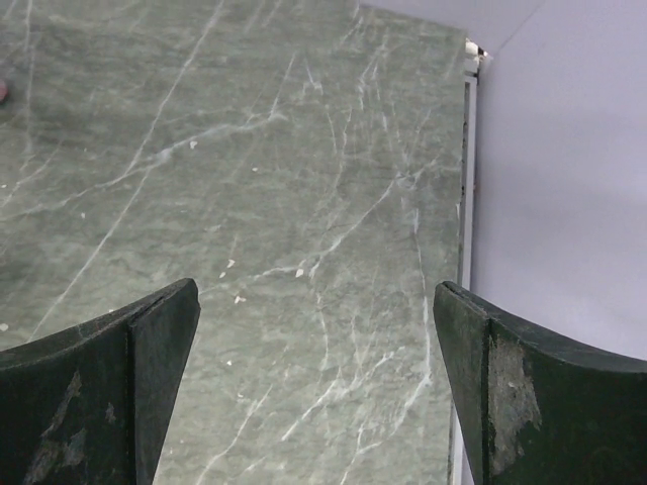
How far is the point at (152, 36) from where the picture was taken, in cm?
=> 48.0
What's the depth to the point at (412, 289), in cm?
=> 48.1
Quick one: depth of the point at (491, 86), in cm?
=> 57.4
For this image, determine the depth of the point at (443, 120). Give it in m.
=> 0.537
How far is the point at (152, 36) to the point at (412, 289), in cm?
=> 44.2
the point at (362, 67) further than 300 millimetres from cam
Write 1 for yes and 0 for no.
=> 1
